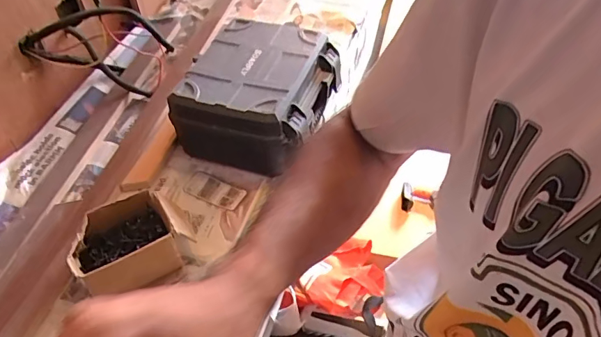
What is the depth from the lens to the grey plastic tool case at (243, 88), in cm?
81.4
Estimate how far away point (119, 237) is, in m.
0.621
